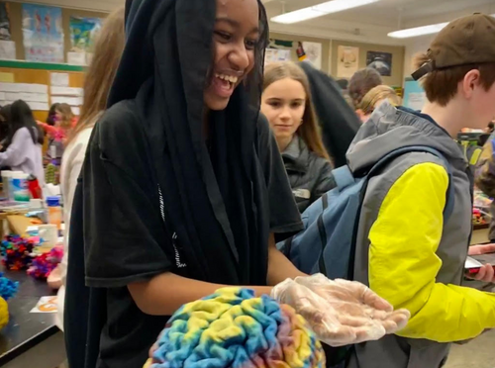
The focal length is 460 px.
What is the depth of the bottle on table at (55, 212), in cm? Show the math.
Endpoints: (55, 195), (58, 229)
Physical size ≈ 17.9 cm
Apparent size = √((58 − 55)² + (229 − 195)²) = 34 px
Depth = focal length × physical size ÷ apparent size = 460 × 17.9 ÷ 34 = 242.2 cm
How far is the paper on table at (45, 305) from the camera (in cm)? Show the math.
Endpoints: (30, 310), (56, 310)
Physical size ≈ 9.0 cm
Apparent size = 56 − 30 = 26 px
Depth = focal length × physical size ÷ apparent size = 460 × 9.0 ÷ 26 = 159.2 cm
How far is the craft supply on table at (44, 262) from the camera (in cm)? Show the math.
Endpoints: (60, 245), (33, 277)
Physical size ≈ 16.9 cm
Apparent size = √((60 − 33)² + (277 − 245)²) = 42 px
Depth = focal length × physical size ÷ apparent size = 460 × 16.9 ÷ 42 = 185.1 cm
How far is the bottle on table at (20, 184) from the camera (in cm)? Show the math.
Endpoints: (18, 171), (21, 202)
Physical size ≈ 21.0 cm
Apparent size = √((21 − 18)² + (202 − 171)²) = 31 px
Depth = focal length × physical size ÷ apparent size = 460 × 21.0 ÷ 31 = 311.6 cm
